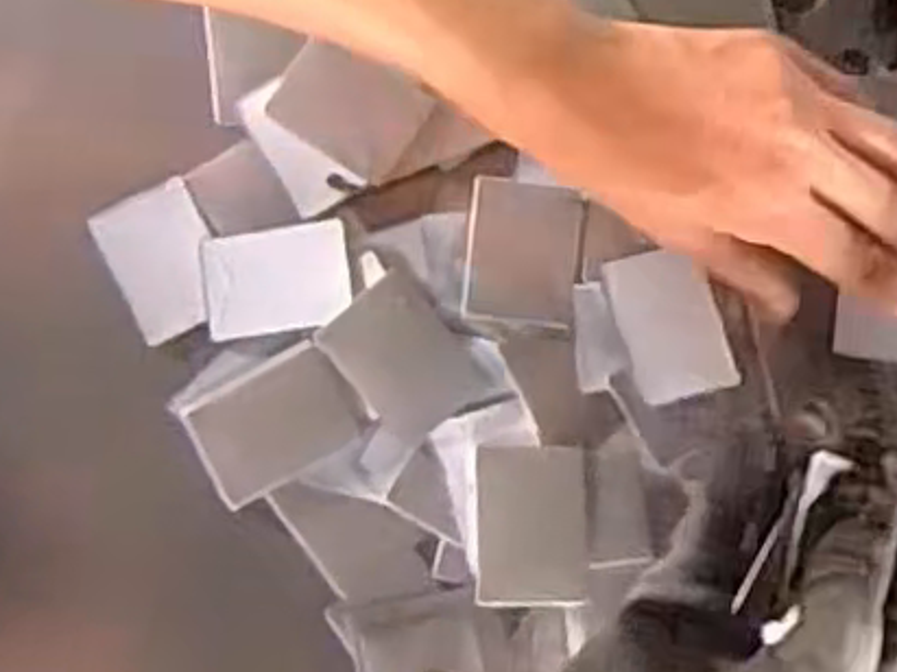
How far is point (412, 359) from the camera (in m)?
0.423
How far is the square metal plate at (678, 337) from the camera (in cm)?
43.2
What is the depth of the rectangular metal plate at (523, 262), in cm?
43.4
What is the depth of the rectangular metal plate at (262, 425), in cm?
42.7
